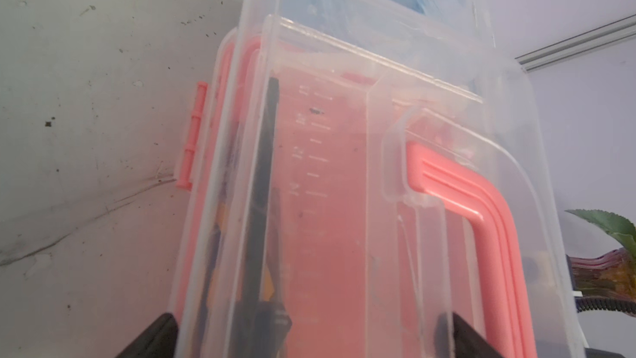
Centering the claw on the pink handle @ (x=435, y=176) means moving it 46 mm to the right and 37 mm up.
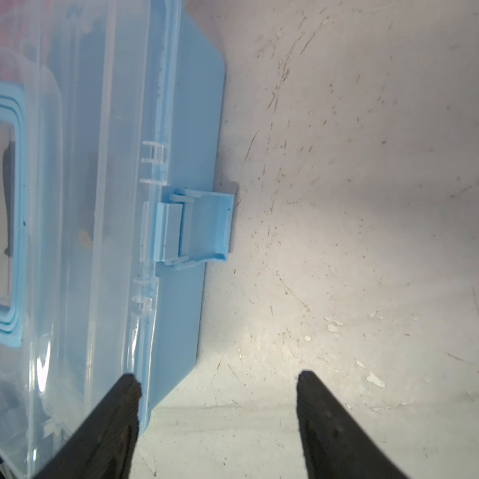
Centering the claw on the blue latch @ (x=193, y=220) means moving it 14 mm to the left and 21 mm up.
